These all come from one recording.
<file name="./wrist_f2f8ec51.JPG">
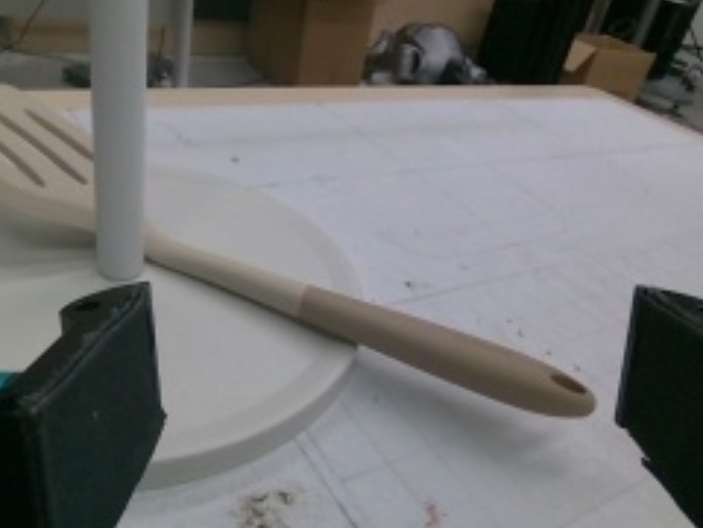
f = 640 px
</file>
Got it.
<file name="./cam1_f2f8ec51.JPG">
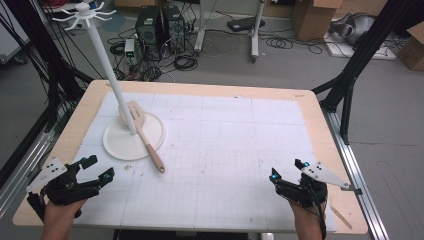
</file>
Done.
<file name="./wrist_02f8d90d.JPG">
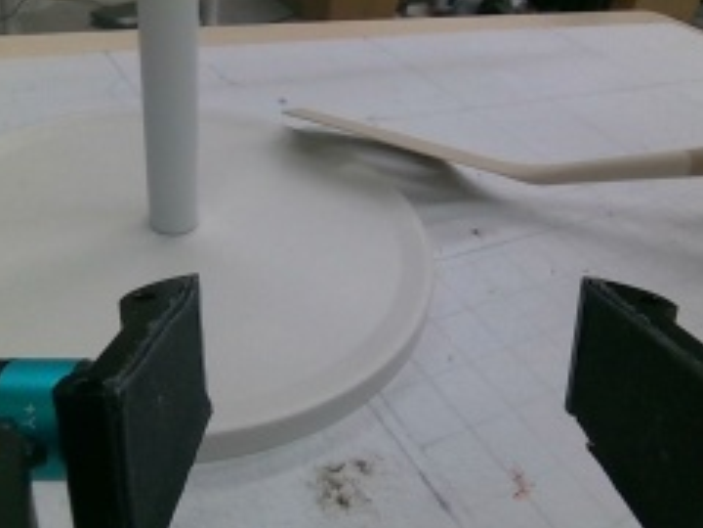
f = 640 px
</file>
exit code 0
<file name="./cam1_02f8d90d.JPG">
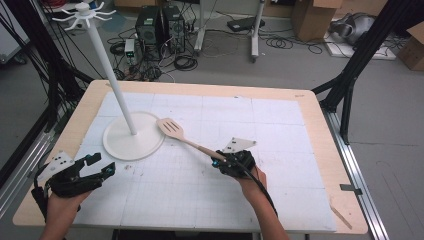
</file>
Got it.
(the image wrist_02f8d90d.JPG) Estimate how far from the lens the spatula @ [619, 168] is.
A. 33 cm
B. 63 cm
A
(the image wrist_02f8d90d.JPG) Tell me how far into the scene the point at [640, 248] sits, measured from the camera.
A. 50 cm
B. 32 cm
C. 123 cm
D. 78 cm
B
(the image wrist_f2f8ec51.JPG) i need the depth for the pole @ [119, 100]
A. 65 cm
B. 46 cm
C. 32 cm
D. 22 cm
D
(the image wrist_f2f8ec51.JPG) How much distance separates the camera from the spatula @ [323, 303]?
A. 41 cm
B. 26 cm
B
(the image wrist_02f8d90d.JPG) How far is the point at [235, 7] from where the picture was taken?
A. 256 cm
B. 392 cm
A
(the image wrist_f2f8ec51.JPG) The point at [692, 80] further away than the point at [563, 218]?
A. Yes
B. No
A
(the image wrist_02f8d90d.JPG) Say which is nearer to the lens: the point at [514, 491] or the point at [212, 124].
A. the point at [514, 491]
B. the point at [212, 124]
A
